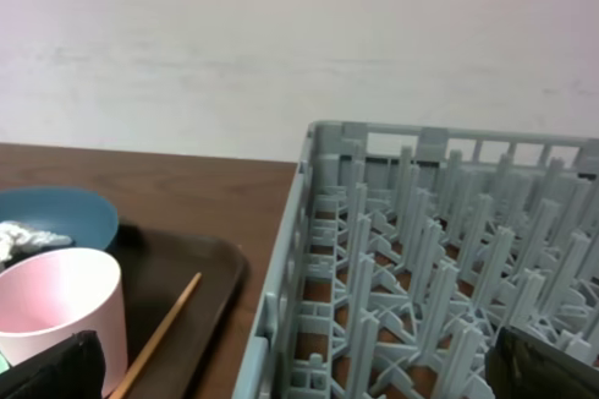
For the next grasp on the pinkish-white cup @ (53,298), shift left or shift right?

left

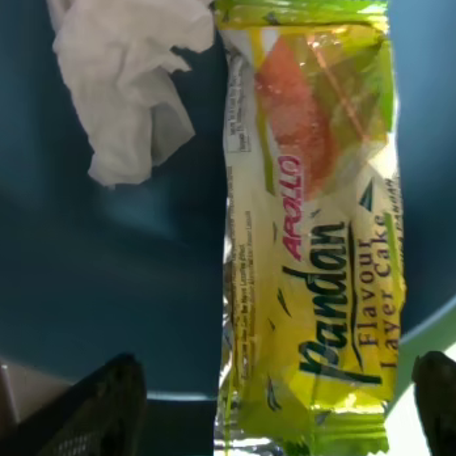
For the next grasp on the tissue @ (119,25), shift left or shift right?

left

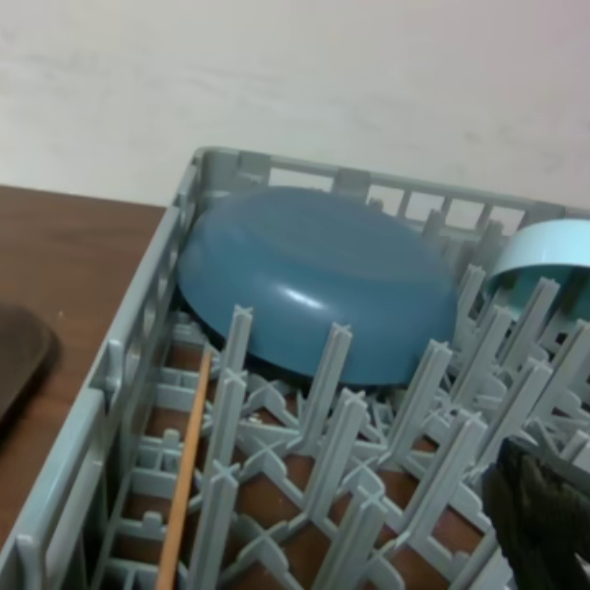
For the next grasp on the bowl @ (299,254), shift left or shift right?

right

